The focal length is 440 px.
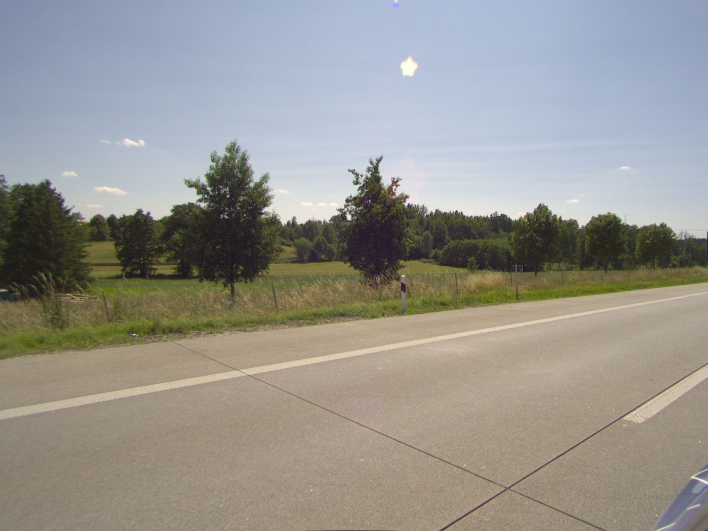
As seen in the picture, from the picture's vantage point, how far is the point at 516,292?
19.9 meters

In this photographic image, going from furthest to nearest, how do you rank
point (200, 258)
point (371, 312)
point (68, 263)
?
point (68, 263), point (200, 258), point (371, 312)

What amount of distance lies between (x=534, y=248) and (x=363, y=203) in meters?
21.9

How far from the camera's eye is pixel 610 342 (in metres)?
8.13

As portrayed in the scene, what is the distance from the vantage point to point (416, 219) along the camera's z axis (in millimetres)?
28034

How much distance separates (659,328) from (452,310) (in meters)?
5.08

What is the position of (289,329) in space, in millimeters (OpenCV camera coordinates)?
(-1397, 1315, 9436)

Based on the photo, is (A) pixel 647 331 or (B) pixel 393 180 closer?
(A) pixel 647 331

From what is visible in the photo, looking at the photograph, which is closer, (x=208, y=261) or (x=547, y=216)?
(x=208, y=261)

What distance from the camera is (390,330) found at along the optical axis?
9372 millimetres

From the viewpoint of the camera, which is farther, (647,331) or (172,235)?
(172,235)

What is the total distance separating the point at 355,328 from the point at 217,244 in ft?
47.3

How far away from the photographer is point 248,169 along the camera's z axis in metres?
23.0

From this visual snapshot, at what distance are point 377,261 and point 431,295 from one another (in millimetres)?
11805

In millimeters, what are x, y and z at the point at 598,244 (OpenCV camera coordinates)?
(28990, -2347, 52164)

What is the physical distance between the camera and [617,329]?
970 cm

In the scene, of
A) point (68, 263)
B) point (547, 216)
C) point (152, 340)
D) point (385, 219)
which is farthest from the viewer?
point (68, 263)

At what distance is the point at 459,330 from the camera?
30.9 feet

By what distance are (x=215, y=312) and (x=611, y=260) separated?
174ft

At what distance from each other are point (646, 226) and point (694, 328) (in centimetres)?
6640

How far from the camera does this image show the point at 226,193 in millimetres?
21862

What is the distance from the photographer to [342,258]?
29.3 m

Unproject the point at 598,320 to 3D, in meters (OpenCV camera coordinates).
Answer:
(6.21, 1.35, 11.20)
